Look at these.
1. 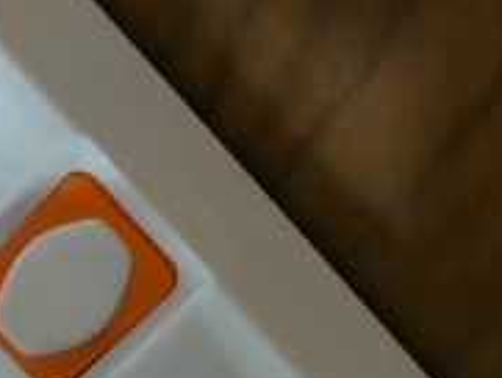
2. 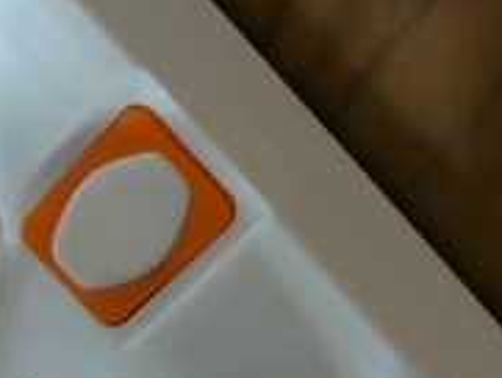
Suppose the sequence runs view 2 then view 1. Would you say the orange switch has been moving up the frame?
no
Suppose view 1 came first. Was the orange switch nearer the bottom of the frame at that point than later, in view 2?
yes
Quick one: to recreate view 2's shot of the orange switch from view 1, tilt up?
no
